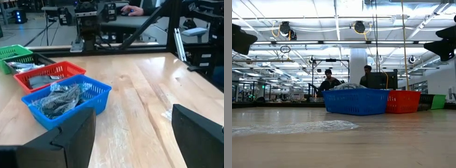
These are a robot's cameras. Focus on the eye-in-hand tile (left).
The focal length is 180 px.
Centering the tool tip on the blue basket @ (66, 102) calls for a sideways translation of 10.7cm left.
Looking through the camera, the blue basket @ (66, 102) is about 33.7cm away.
